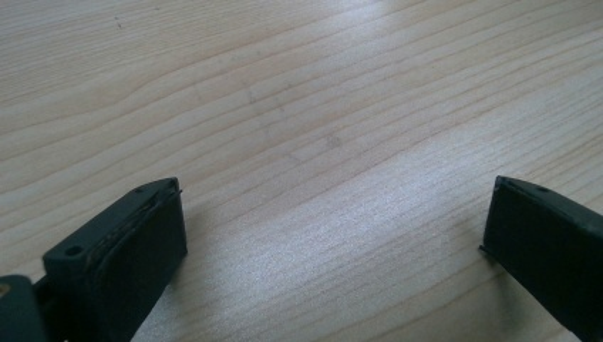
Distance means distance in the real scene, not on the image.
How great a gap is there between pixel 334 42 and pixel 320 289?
103mm

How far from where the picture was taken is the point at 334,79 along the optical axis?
0.13 meters

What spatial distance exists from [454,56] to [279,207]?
99 mm

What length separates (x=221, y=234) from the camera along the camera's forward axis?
0.327 ft

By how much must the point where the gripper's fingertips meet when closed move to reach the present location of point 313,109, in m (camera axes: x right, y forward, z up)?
(-0.005, 0.007, 0.032)

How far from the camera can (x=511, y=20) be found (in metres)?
0.14

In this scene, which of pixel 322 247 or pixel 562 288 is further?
pixel 322 247

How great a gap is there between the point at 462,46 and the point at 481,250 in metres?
0.09

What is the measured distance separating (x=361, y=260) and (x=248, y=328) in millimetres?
39

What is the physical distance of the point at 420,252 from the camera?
0.10 m

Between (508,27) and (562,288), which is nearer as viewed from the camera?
(562,288)

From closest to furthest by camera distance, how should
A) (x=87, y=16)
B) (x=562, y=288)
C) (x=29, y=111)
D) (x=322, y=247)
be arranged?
(x=562, y=288)
(x=322, y=247)
(x=29, y=111)
(x=87, y=16)

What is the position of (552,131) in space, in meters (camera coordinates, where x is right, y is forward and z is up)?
(0.094, 0.114, 0.015)

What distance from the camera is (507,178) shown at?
0.251ft

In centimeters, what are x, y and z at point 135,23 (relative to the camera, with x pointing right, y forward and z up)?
(-7.7, 14.3, 6.9)

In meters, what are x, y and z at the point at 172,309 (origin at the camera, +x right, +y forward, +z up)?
(-0.038, 0.090, -0.041)

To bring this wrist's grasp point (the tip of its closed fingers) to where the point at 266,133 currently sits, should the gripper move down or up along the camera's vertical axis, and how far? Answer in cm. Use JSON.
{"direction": "up", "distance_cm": 2.2}

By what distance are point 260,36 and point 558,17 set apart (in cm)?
13.7

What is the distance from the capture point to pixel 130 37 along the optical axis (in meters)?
0.14

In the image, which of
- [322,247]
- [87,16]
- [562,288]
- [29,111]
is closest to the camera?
[562,288]

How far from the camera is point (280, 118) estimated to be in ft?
0.39

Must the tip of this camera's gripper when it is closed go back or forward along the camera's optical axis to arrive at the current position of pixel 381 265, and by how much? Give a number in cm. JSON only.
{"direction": "back", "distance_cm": 1.9}

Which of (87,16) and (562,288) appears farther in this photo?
(87,16)

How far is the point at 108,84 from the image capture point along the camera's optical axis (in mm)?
127

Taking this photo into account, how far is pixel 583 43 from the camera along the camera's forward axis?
134 mm

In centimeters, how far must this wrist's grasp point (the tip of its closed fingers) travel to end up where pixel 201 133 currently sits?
5.2

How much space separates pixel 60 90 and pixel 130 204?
93mm
